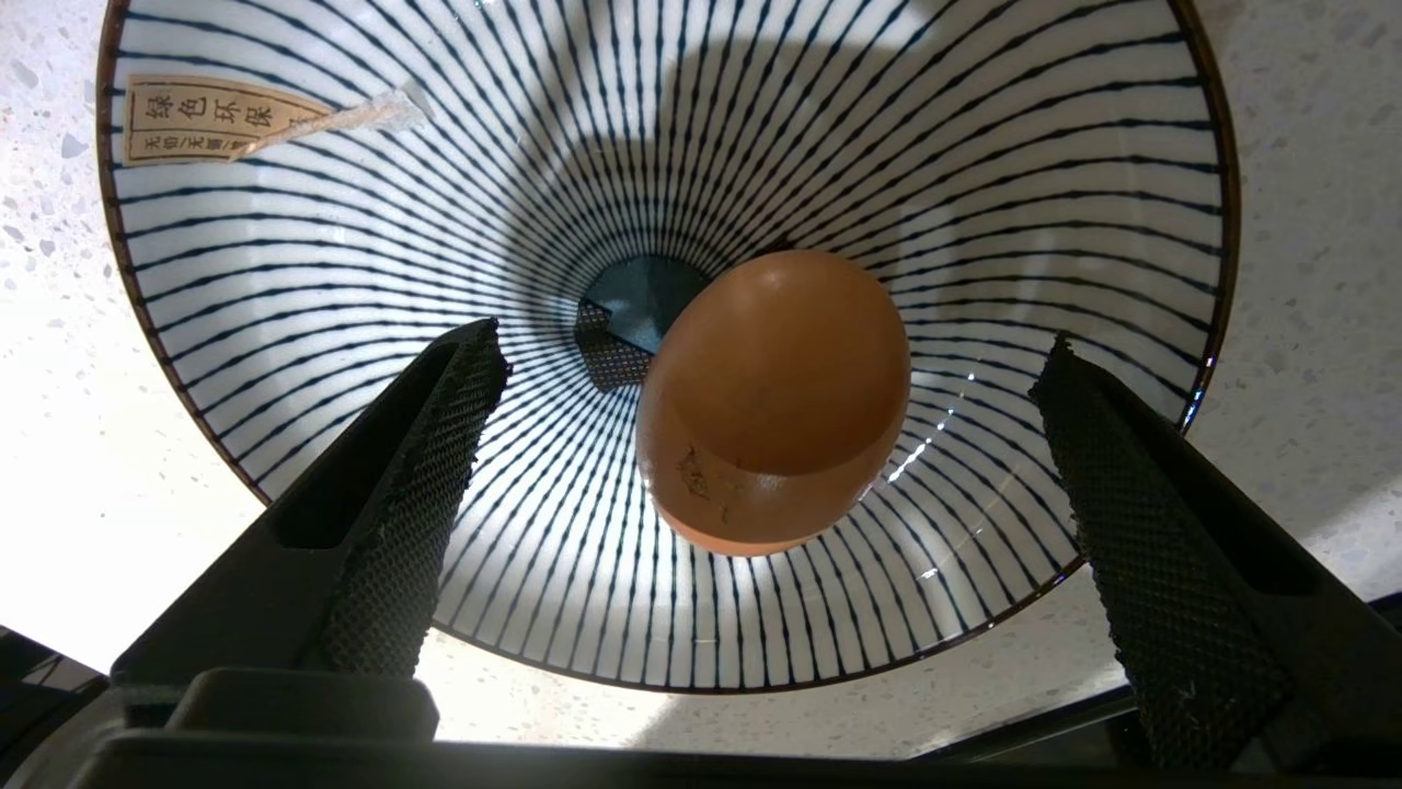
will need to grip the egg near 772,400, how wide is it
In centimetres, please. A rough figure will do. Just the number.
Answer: 4
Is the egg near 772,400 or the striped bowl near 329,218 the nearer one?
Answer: egg
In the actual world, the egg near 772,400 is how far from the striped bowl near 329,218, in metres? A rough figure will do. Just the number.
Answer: 0.09
